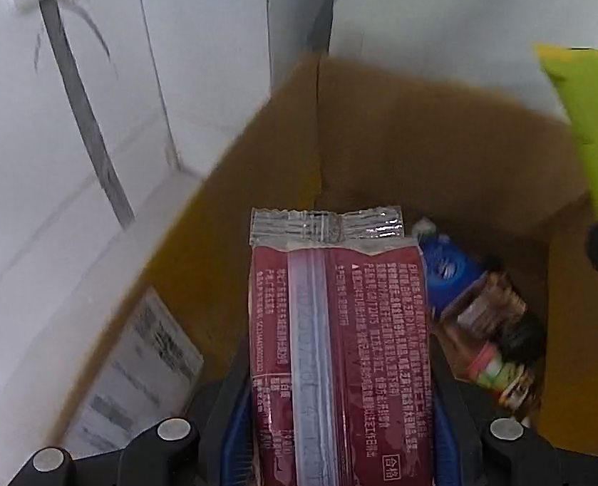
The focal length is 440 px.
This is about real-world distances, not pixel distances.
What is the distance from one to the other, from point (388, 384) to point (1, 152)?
0.322m

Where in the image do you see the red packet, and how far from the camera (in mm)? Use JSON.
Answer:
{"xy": [343, 375], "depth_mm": 90}

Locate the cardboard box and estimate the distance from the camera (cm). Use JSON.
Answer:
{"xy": [247, 189], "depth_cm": 25.6}

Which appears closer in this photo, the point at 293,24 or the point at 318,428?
the point at 318,428

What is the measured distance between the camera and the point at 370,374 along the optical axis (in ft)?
0.296

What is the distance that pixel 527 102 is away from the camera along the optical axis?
264 mm

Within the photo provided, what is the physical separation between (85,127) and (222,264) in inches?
7.78

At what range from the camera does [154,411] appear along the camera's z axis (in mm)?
216

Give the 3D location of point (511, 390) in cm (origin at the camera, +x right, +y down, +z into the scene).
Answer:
(14.5, 10.5, 26.8)

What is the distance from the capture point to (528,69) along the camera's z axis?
0.245 m

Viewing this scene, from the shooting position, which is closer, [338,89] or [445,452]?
[445,452]

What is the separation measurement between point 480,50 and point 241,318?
0.237 meters

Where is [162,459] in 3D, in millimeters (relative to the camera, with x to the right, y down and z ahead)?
(-25, 38, 69)

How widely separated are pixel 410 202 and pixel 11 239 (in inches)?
13.48

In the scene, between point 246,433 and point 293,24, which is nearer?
point 246,433

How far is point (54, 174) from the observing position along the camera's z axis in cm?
32.9

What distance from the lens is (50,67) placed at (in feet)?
0.901

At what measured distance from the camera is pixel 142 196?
0.437 m

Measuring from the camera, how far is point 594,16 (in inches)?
7.69
